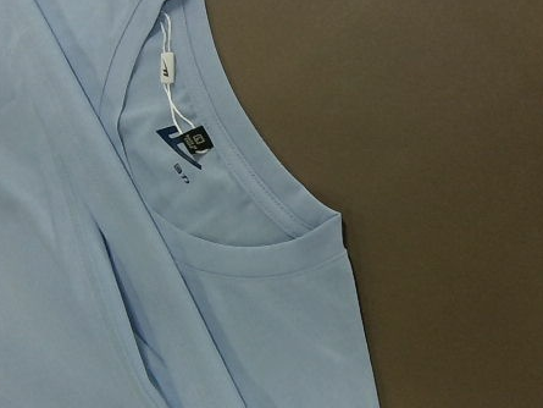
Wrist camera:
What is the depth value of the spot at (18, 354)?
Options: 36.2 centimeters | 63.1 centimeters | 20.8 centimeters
36.2 centimeters
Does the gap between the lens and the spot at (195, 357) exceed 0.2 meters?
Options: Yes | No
Yes
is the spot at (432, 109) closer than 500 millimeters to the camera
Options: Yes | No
Yes
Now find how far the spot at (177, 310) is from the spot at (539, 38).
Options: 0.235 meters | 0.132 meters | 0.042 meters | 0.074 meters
0.235 meters
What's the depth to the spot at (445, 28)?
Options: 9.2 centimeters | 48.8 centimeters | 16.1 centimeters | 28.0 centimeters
28.0 centimeters
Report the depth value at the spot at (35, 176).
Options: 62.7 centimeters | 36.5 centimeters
36.5 centimeters
